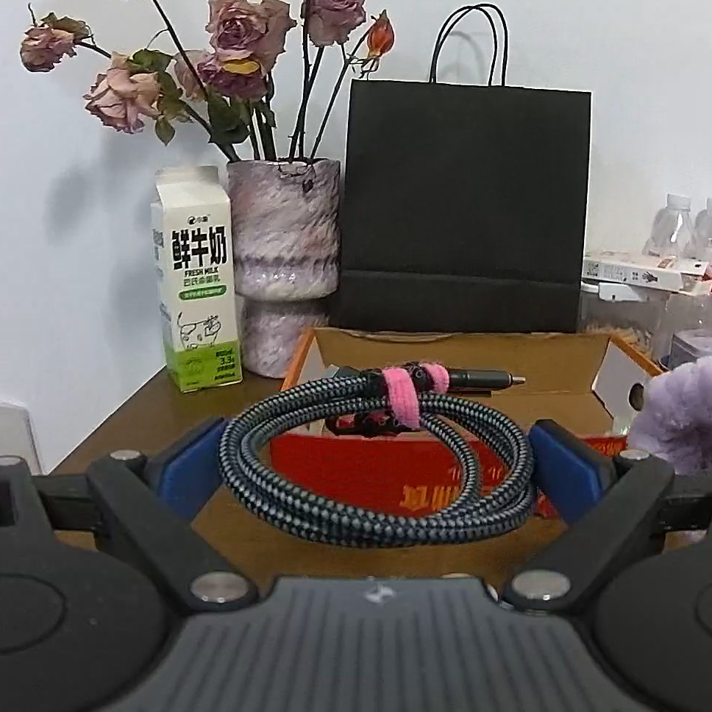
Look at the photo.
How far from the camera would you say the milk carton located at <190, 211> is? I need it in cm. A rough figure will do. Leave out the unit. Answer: 52
